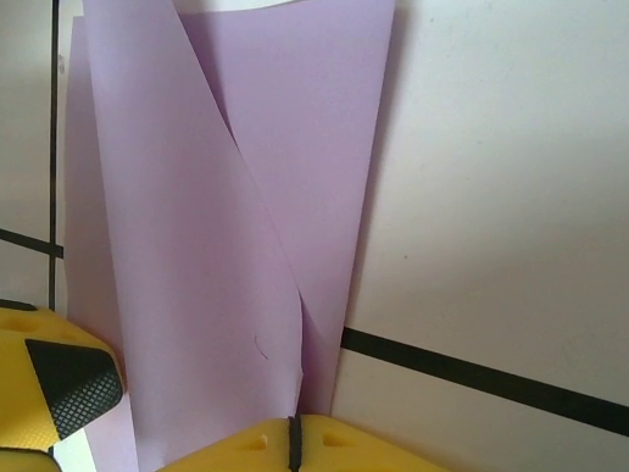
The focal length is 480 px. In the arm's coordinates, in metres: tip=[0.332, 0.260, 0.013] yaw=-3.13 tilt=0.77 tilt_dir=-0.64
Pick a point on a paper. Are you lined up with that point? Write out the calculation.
Paper: at (213, 238)
Spot straight below the gripper: (305, 440)
Gap right in the image: about -0.024 m
Gap up in the image: about 0.041 m
Image right, in the arm's axes = (cos(yaw), sin(yaw)) = (cos(-3.13), sin(-3.13)) = (-1.000, -0.012)
Image up, in the arm's axes = (-sin(yaw), cos(yaw)) = (0.012, -1.000)
Move = gap right * image right + gap up * image up = -0.024 * (-1.000, -0.012) + 0.041 * (0.012, -1.000) = (0.024, -0.041) m
New position = tip + move = (0.332, 0.260) + (0.024, -0.041) = (0.356, 0.219) m
Length of the move = sqrt(0.024^2 + (-0.041)^2) = 0.048 m
Lined up (within 0.02 m)? 0.048 >= 0.02, so no
